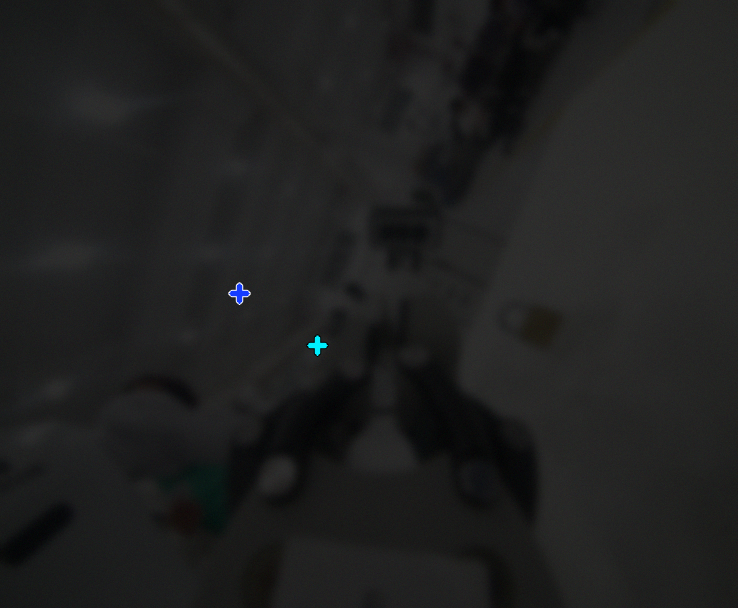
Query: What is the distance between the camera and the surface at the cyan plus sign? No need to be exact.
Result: 6.9 m
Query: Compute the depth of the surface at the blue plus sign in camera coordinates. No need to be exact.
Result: 4.9 m
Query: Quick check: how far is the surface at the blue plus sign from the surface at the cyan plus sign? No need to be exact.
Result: 2.6 m
